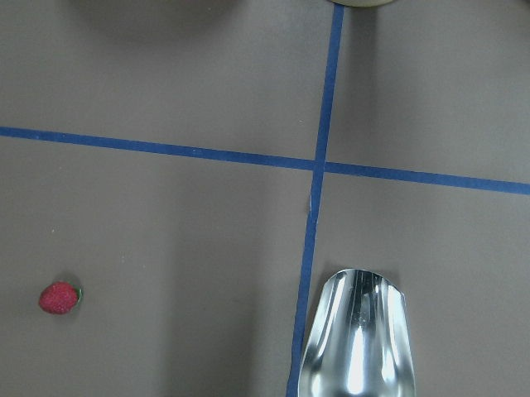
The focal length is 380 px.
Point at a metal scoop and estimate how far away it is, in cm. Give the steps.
Position in the image: (358, 356)
Edges: (310, 333), (407, 333)
Apparent size = 407 − 310 = 97 px
True size ≈ 8.5 cm
Distance from the camera = focal length × true size ÷ apparent size = 380 × 8.5 ÷ 97 = 33.3 cm
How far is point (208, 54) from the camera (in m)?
0.380
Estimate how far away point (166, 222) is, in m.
0.376
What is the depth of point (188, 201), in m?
0.376
